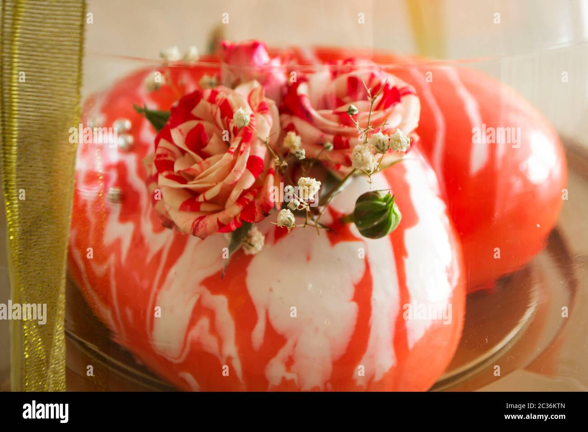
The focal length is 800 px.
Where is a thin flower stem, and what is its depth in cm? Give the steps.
Location: (333, 193)
Endpoints: (315, 223), (353, 168)
Size in pixels = √((353 - 315)² + (223 - 168)²) = 67 px
True size ≈ 1.8 cm
Depth = focal length × true size / size in pixels = 800 × 1.8 / 67 = 21.5 cm
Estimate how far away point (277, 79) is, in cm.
22.8
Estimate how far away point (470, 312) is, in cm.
23.0
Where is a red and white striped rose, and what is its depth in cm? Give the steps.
Location: (215, 161)
Endpoints: (190, 232), (244, 83)
Size in pixels = √((244 - 190)² + (232 - 83)²) = 158 px
True size ≈ 4.2 cm
Depth = focal length × true size / size in pixels = 800 × 4.2 / 158 = 21.3 cm
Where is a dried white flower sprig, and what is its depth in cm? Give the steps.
Location: (374, 140)
Endpoints: (362, 77), (370, 182)
Size in pixels = √((370 - 362)² + (182 - 77)²) = 105 px
True size ≈ 2.7 cm
Depth = focal length × true size / size in pixels = 800 × 2.7 / 105 = 20.6 cm
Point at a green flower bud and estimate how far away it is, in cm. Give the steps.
Location: (376, 214)
Endpoints: (371, 238), (381, 190)
Size in pixels = √((381 - 371)² + (238 - 190)²) = 49 px
True size ≈ 1.3 cm
Depth = focal length × true size / size in pixels = 800 × 1.3 / 49 = 21.2 cm
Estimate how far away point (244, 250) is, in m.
0.219
